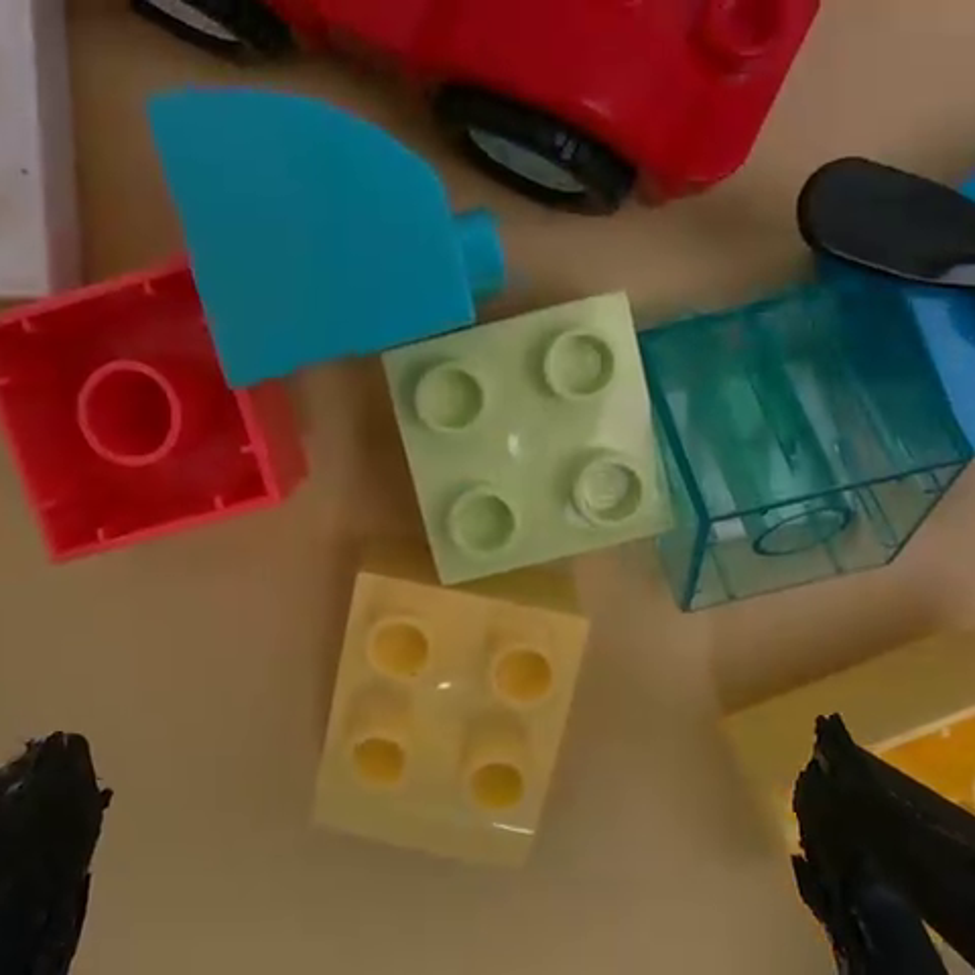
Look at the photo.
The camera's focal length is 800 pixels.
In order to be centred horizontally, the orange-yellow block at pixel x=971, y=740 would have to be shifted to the left.
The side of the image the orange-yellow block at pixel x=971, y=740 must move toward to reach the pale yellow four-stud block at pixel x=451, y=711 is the left.
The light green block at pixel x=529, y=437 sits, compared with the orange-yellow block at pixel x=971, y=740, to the left in the photo.
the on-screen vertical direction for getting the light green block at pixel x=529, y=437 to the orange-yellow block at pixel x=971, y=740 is down
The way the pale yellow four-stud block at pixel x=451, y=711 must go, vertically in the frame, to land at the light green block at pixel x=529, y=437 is up.
